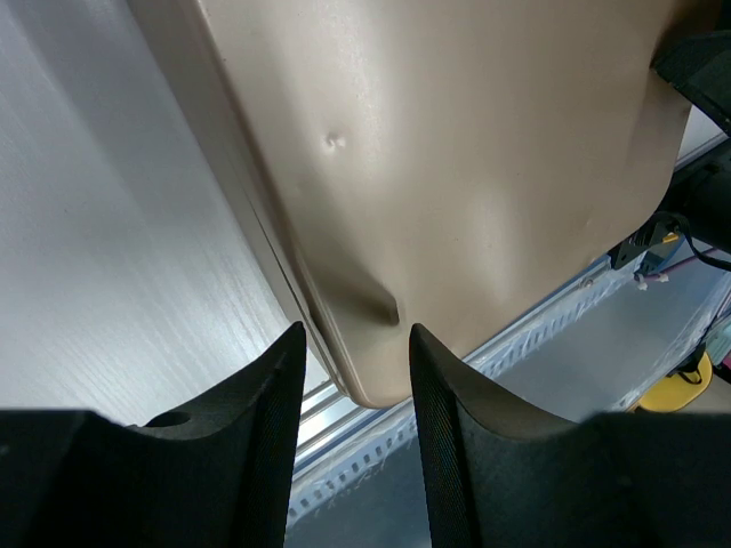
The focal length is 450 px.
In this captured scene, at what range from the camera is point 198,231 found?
6.65 inches

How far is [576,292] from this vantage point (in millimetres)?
399

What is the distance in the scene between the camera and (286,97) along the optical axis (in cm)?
10.0

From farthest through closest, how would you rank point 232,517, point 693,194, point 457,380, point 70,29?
point 693,194 → point 70,29 → point 457,380 → point 232,517

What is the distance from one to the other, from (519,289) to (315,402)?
0.149 meters

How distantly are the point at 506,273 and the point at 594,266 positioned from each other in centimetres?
26.5

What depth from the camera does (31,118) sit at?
0.123 m

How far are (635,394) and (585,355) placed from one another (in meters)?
0.390

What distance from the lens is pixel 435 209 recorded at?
0.137m

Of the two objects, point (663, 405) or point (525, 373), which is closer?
point (525, 373)

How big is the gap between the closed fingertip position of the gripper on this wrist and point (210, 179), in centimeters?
7.6

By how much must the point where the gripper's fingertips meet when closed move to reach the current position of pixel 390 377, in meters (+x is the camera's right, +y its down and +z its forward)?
(0.012, 0.019, 0.015)

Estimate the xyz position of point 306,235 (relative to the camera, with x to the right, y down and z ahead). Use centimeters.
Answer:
(-1.6, -1.1, 11.8)

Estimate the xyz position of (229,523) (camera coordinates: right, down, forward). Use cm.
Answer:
(-2.0, 3.6, 6.5)

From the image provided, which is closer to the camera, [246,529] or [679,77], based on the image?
[246,529]

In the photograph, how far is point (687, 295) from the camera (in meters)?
0.620

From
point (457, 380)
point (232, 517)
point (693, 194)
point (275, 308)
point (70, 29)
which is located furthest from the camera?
point (693, 194)

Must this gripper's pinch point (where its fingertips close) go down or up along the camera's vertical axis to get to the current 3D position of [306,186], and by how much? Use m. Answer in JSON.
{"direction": "up", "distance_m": 0.041}

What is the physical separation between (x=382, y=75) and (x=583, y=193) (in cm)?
10.5

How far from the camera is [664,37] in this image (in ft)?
0.504

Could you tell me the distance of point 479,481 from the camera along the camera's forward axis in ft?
0.195

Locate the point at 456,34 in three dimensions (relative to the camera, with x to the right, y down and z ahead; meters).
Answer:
(0.023, -0.062, 0.114)

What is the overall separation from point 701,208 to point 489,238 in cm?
33.4

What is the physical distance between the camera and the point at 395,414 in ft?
1.103

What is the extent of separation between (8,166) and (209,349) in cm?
10.5

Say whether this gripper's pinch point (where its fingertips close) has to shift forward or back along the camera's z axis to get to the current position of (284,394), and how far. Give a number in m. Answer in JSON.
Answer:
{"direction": "back", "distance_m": 0.050}
